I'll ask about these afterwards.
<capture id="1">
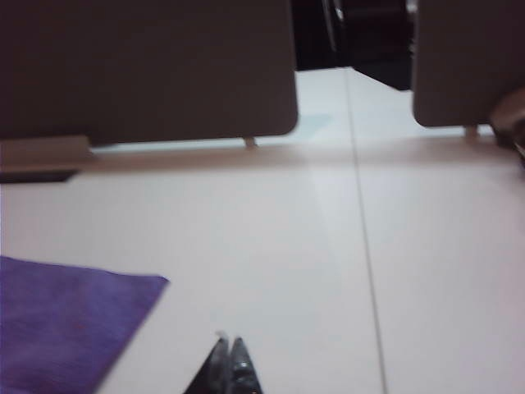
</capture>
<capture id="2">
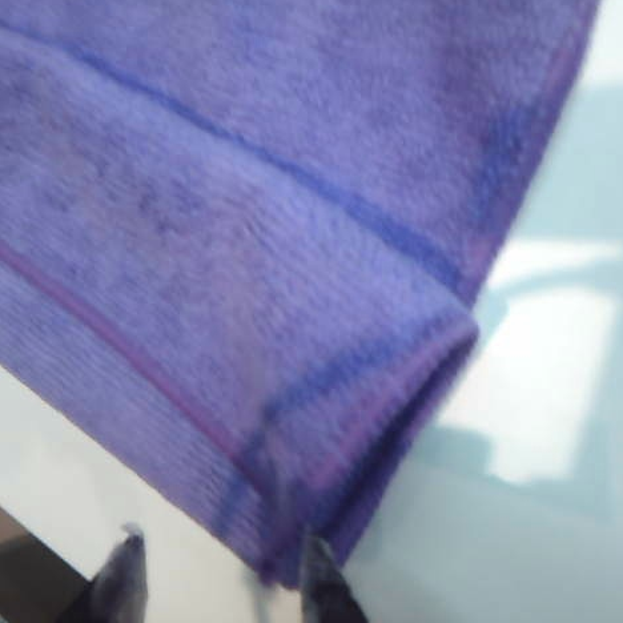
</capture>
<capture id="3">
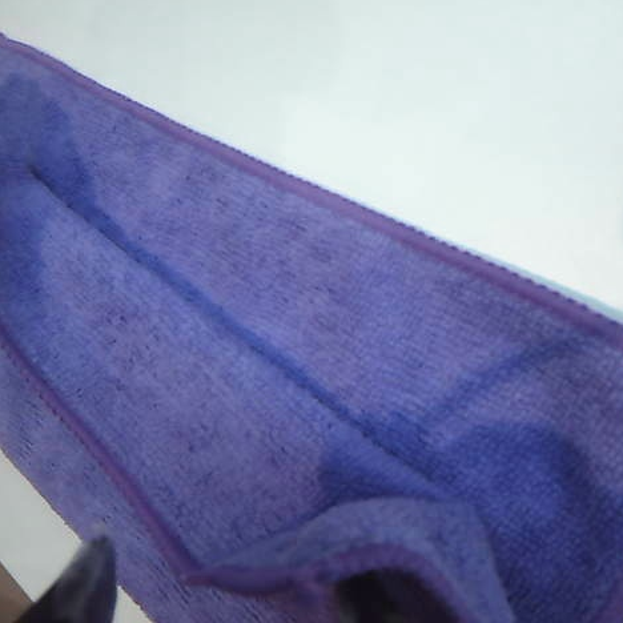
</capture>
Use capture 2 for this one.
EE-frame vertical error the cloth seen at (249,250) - 21 millimeters up.
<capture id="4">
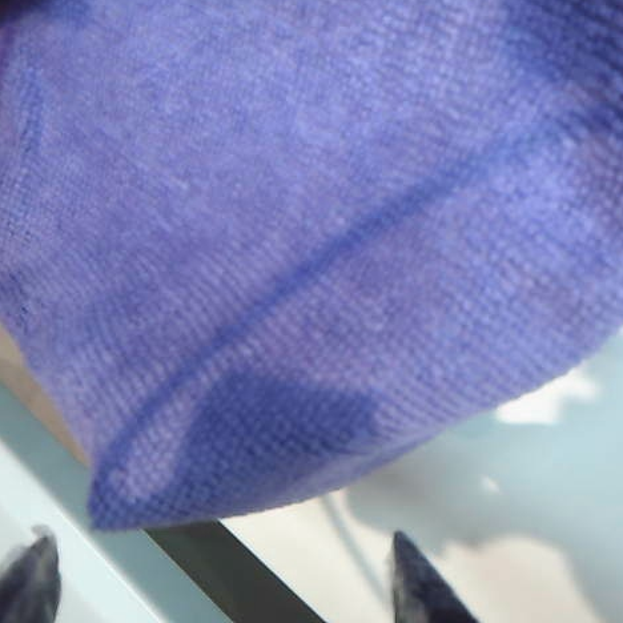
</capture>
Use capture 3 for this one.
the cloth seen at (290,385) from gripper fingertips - 73 millimeters.
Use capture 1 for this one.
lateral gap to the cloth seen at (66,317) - 193 millimeters to the left.
